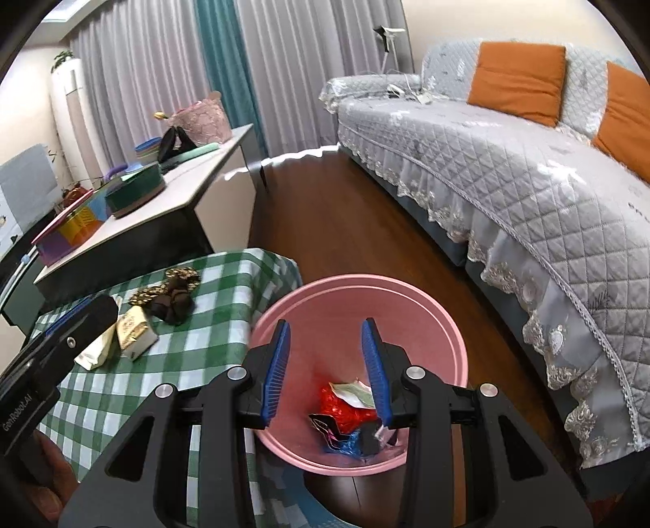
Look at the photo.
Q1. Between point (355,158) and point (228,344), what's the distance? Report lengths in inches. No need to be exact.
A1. ~54 in

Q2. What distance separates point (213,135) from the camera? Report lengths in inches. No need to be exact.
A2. Approximately 29 in.

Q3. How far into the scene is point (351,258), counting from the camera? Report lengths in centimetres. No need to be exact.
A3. The depth is 82 cm.

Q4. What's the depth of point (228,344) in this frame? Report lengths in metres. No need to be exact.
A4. Depth: 0.24 m.

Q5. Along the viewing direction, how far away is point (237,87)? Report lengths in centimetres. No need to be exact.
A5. Estimated at 151 cm.

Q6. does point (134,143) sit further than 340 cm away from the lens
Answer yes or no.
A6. no

